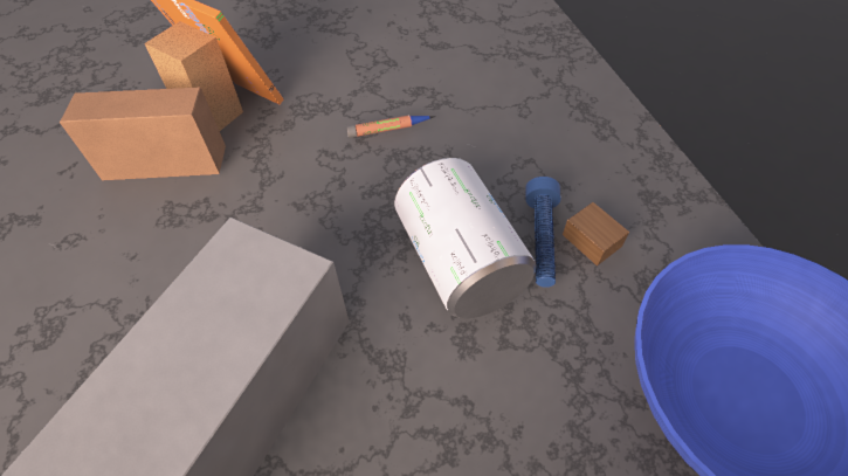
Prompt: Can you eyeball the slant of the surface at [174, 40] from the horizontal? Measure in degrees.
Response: 0°.

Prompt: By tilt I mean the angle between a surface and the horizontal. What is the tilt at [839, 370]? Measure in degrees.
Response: 42°.

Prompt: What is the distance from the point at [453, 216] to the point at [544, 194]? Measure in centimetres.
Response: 11.4 cm.

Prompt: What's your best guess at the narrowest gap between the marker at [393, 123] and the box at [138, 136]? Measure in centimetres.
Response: 12.1 cm.

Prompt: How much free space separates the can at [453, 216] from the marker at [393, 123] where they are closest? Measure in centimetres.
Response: 10.8 cm.

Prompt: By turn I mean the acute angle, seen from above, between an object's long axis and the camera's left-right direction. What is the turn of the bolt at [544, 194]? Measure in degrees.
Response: 84°.

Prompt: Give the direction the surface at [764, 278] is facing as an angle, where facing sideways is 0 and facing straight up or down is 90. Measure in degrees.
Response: 29°.

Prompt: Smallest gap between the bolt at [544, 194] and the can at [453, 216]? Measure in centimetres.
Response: 0.9 cm.

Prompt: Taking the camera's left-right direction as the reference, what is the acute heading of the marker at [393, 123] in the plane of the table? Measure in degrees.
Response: 14°.

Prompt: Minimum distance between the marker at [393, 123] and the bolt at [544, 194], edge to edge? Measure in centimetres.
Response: 13.0 cm.

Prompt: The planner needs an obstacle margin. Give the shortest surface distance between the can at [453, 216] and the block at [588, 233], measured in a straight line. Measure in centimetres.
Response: 5.8 cm.

